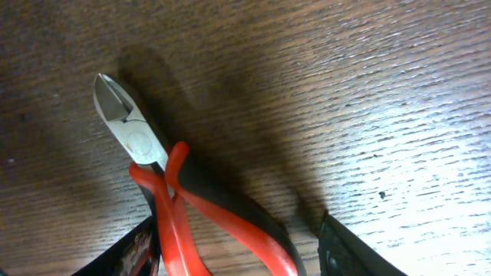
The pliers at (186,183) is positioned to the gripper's left.
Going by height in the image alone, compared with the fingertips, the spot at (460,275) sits lower.
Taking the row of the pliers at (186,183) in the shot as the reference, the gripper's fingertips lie below it.
